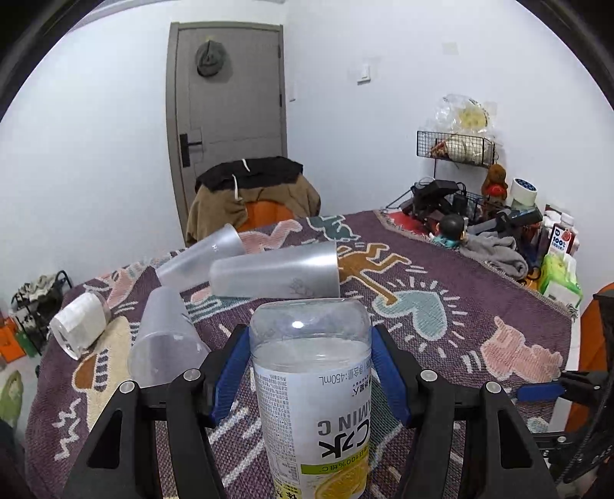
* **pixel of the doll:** (451, 230)
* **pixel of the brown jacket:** (253, 196)
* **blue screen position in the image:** Not in the image
